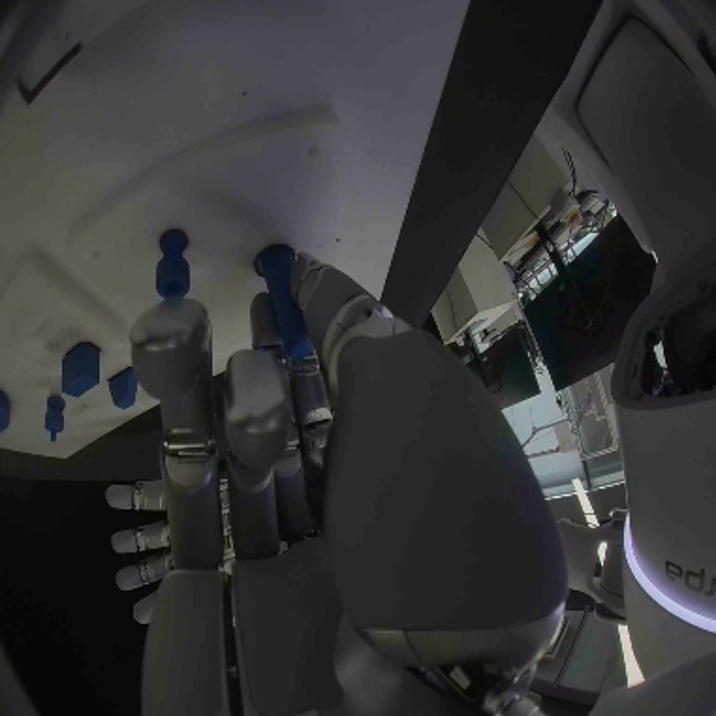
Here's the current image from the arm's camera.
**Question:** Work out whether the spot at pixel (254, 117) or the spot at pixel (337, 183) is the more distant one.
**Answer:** The spot at pixel (337, 183)

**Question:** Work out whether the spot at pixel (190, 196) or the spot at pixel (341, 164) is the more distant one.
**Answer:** The spot at pixel (341, 164)

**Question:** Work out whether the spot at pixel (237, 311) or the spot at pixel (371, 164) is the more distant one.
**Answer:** The spot at pixel (237, 311)

